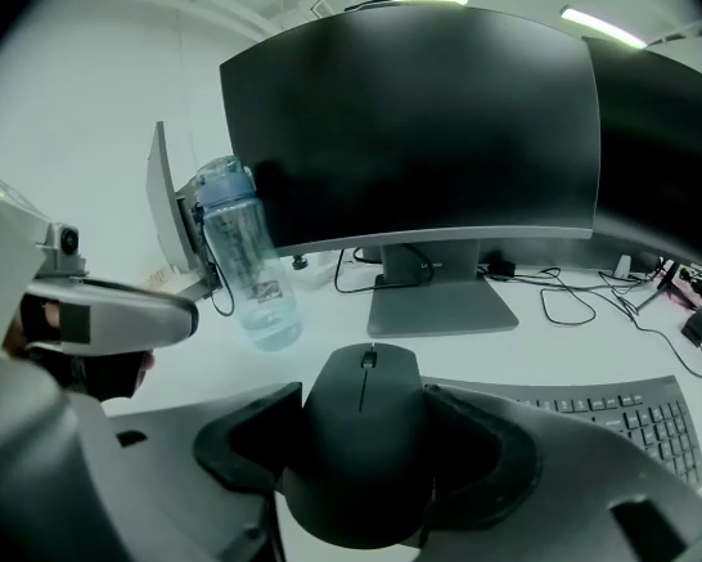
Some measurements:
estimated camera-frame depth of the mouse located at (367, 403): 74 mm
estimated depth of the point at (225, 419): 47 mm
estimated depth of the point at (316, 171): 232 mm
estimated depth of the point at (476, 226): 224 mm
